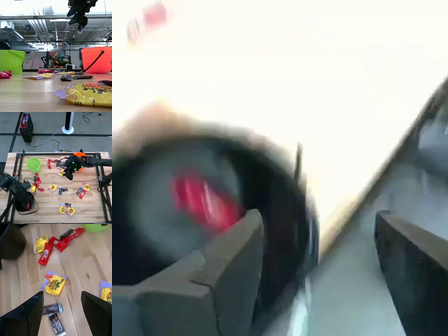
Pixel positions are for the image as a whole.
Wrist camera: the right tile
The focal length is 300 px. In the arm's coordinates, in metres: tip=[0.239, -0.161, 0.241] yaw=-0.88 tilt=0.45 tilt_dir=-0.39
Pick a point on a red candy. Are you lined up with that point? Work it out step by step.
Red candy: pixel (205, 201)
Spot straight below the gripper: (214, 159)
Error right in the picture ≈ -0.020 m
Error up in the picture ≈ -0.030 m
Picture right, in the arm's axes = (cos(yaw), sin(yaw)) = (cos(-0.88), sin(-0.88)) = (0.637, -0.771)
Picture up, in the arm's axes = (-sin(yaw), cos(yaw)) = (0.771, 0.637)
Move = error right × picture right + error up × picture up = -0.020 × (0.637, -0.771) + (-0.030) × (0.771, 0.637) = (-0.036, -0.004) m
New position = tip + move = (0.239, -0.161) + (-0.036, -0.004) = (0.203, -0.165) m
Distance to move = √((-0.036)² + (-0.004)²) = 0.036 m
Lined up (within 0.02 m)? 0.036 ≥ 0.02, so no
